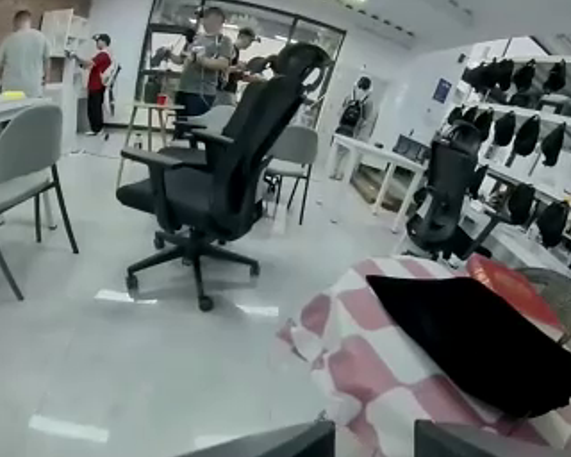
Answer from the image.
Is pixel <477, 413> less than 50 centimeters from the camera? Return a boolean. true
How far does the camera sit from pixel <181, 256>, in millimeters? roughly 1398 millimeters
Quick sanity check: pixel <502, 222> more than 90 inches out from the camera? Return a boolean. false
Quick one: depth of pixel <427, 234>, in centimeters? roughly 155.2 centimeters
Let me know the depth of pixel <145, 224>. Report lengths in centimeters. roughly 191.4 centimeters
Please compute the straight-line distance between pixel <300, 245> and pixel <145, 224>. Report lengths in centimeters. roughly 109.9 centimeters
